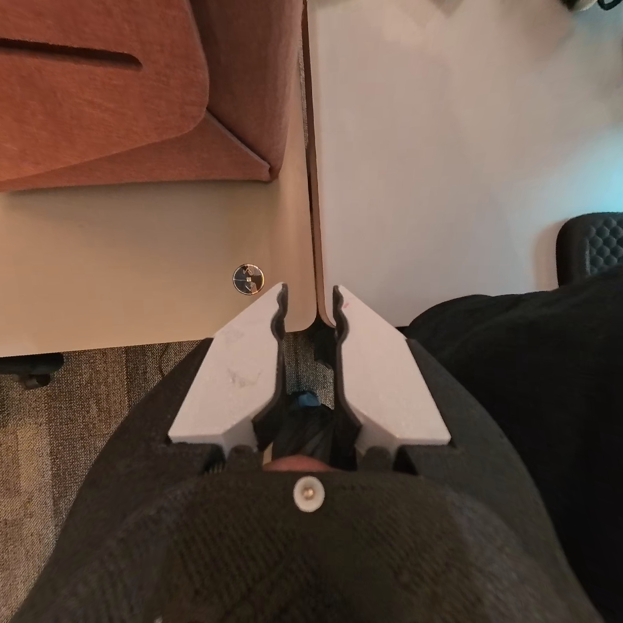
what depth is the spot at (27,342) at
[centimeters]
The depth is 25.7cm.

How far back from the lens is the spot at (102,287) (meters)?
0.269m or so.

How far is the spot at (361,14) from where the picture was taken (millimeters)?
Depth: 283mm.

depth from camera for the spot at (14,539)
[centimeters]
I'd estimate 88.7cm.

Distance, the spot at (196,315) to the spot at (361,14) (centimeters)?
The distance is about 37.3cm.

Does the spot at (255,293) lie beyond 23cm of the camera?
Yep

